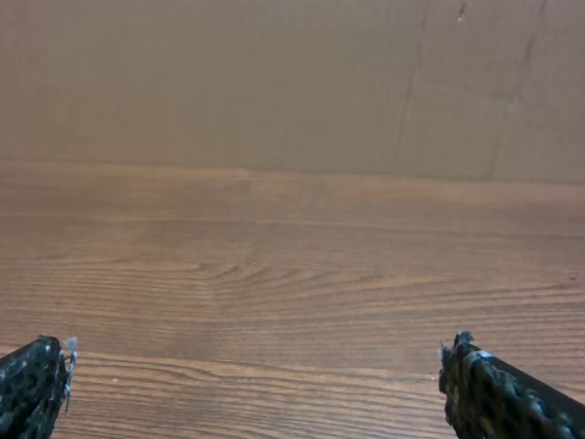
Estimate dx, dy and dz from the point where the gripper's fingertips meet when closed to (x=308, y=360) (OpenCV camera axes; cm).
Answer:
(2.0, 7.4, 21.1)

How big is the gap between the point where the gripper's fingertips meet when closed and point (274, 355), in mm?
225

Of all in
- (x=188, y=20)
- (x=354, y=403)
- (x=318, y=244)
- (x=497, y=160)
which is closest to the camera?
(x=354, y=403)

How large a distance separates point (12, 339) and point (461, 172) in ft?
2.007

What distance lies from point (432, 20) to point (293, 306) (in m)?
0.421

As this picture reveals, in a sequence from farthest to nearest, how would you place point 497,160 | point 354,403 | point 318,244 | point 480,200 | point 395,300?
point 497,160 > point 480,200 > point 318,244 > point 395,300 > point 354,403

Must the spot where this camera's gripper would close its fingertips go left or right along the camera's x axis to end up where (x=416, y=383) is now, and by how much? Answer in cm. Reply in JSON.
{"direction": "right", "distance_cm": 9.8}

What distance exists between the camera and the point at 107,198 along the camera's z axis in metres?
0.514

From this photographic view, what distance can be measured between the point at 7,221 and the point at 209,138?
0.294m

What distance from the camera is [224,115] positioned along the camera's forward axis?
1.928 ft

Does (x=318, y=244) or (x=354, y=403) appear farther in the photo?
(x=318, y=244)

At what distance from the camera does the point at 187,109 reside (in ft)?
1.914

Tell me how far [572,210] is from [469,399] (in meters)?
0.567

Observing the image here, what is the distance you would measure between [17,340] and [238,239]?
0.751 feet

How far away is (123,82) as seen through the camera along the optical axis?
22.19 inches

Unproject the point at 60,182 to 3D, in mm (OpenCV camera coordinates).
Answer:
(-339, -54, 551)

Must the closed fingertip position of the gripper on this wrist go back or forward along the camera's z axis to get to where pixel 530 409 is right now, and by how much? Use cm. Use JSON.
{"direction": "back", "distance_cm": 2.3}

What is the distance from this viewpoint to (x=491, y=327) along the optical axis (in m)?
0.350

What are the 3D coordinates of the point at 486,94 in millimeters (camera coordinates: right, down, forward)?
(272, -176, 576)

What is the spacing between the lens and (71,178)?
561mm

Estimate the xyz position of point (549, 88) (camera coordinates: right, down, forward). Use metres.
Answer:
(0.353, -0.181, 0.572)

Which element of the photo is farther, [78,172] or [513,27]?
[78,172]

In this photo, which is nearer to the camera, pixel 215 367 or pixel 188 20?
pixel 215 367

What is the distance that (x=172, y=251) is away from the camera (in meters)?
0.417

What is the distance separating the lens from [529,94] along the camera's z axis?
576mm

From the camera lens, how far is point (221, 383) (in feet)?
0.925

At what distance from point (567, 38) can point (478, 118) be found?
0.451 feet
